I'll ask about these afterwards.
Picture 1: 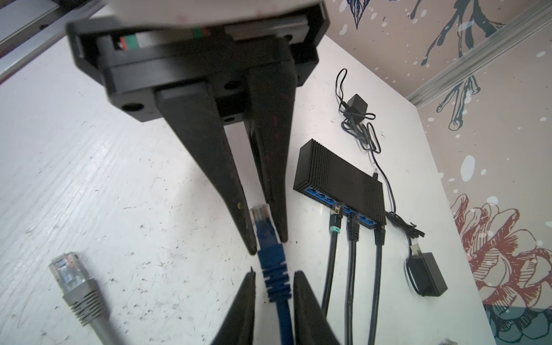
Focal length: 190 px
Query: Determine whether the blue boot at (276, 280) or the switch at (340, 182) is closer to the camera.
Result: blue boot
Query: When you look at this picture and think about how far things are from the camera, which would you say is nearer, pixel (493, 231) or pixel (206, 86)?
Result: pixel (206, 86)
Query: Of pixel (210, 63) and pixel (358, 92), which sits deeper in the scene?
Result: pixel (358, 92)
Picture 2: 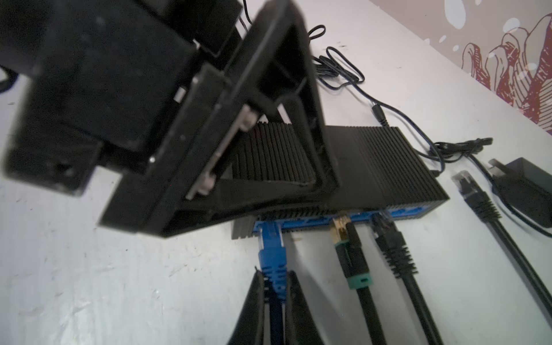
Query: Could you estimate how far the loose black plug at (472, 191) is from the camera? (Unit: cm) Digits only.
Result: 17.3
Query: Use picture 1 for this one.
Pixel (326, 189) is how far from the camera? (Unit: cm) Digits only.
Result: 24.2
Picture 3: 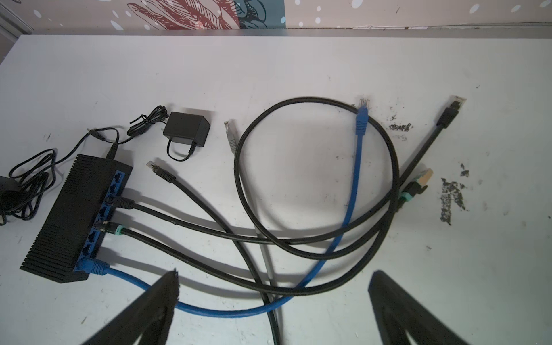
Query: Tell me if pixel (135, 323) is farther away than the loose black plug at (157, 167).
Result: Nope
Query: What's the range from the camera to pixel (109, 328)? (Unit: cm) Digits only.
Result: 6.2
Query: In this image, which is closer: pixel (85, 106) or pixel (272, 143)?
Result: pixel (272, 143)
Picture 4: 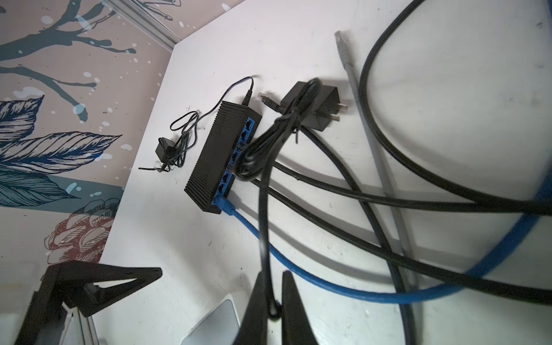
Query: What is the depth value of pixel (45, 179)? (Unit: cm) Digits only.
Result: 47.7
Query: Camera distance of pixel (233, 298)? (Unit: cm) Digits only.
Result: 19.9
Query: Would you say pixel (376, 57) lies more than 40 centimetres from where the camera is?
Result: Nope
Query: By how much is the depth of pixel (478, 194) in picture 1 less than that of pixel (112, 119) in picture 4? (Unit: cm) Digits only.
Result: 10.1
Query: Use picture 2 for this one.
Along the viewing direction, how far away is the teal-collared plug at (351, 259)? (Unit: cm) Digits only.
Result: 10.3
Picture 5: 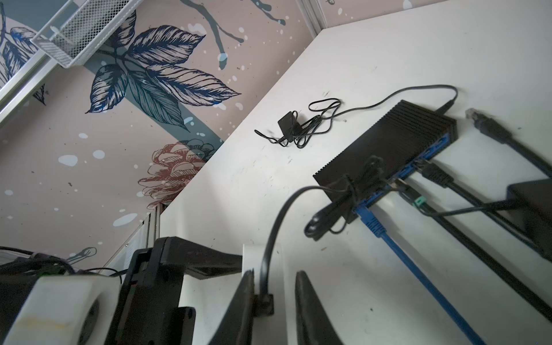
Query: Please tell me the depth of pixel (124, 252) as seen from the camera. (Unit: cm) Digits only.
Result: 56.8
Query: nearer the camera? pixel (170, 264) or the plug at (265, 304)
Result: plug at (265, 304)
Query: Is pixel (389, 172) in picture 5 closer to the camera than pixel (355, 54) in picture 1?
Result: Yep
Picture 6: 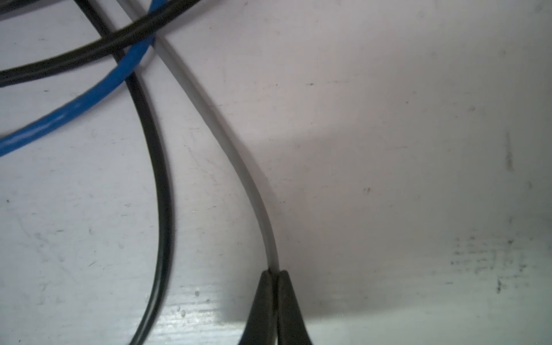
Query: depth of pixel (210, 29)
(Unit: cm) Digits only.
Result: 10.9
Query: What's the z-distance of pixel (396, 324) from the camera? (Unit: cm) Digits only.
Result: 10.6
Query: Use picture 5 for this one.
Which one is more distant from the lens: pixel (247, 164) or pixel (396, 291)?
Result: pixel (247, 164)
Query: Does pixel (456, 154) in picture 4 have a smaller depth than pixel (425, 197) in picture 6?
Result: Nope
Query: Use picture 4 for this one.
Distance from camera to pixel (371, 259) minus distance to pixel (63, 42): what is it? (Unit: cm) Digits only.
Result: -32.2
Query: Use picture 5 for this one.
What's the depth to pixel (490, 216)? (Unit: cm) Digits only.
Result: 15.5
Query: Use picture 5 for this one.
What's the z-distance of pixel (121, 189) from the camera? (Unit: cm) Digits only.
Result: 55.7
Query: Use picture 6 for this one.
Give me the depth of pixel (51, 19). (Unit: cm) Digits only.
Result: 10.8
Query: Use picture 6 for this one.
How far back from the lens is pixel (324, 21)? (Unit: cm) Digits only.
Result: 11.1
